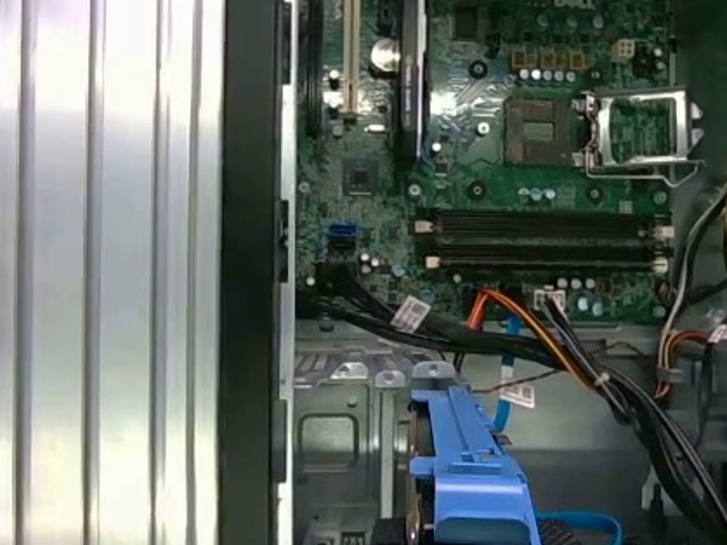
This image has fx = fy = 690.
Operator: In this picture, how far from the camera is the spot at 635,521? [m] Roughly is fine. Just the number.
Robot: 0.43
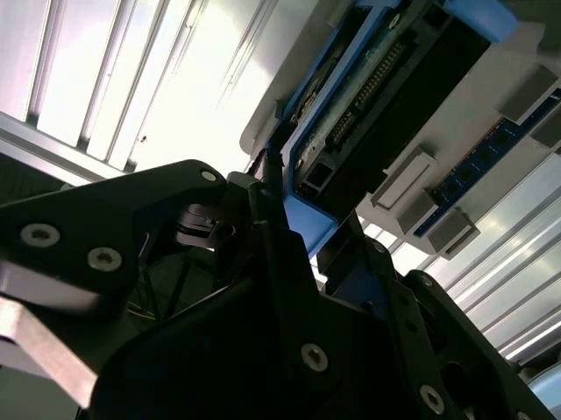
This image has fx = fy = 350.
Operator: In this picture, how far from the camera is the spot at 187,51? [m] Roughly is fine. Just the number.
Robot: 0.24
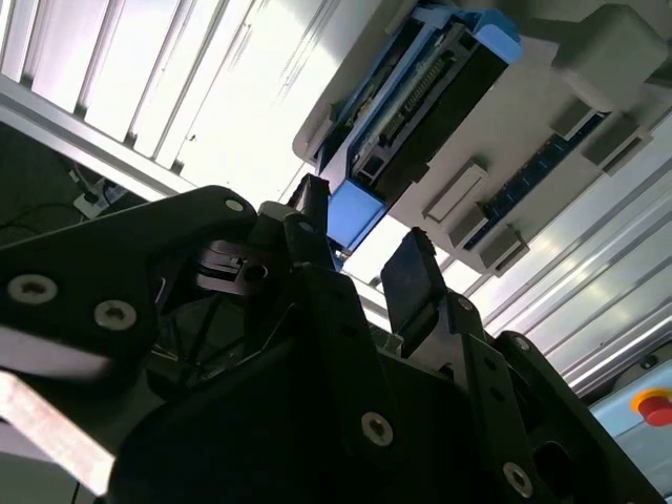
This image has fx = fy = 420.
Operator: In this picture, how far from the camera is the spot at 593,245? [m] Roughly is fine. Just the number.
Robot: 0.36
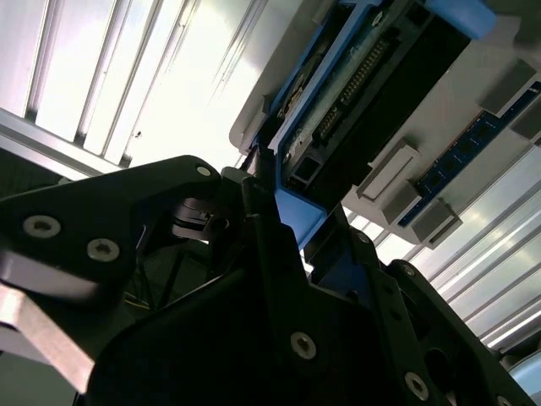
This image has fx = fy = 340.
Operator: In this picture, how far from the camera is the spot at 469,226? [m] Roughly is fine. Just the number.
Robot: 0.32
